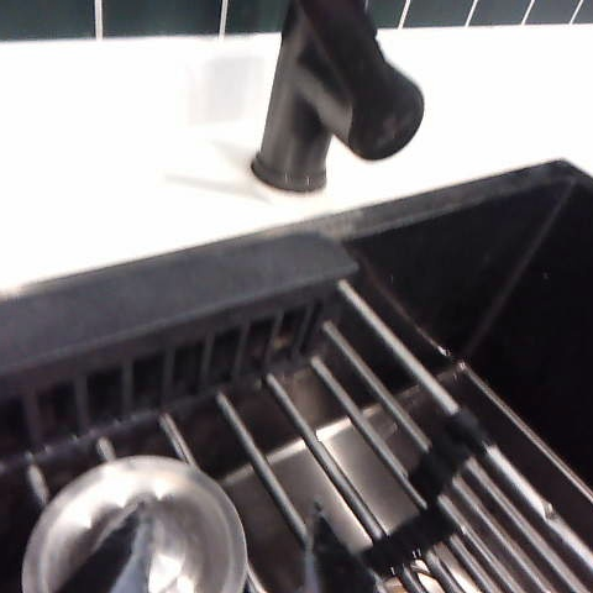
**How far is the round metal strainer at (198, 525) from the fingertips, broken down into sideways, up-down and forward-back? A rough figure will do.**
1 inch to the left / 5 inches down / 4 inches forward.

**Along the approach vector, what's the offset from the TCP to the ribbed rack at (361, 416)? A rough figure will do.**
7 inches.

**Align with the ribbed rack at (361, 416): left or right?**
Right.

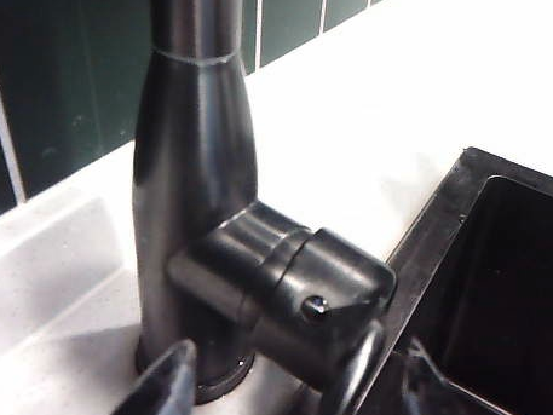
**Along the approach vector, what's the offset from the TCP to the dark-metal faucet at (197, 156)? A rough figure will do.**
3 inches.

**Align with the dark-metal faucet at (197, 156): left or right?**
Left.

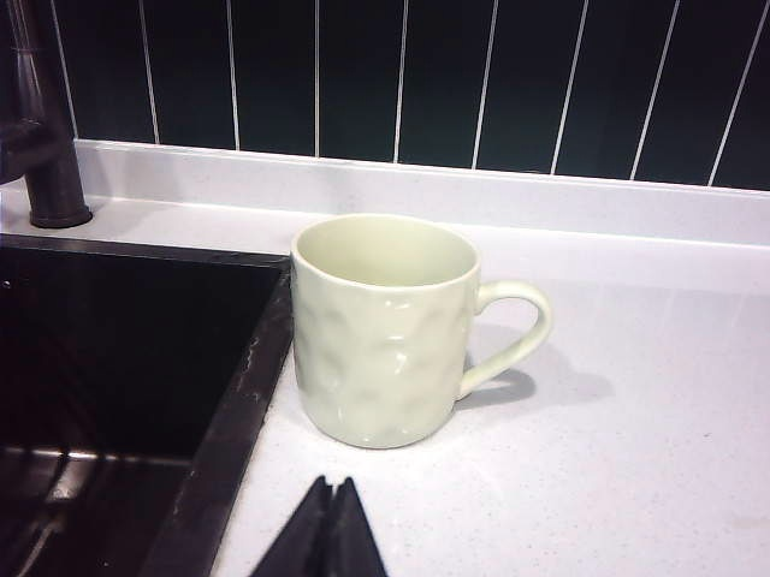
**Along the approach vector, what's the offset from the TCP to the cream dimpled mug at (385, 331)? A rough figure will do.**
5 inches.

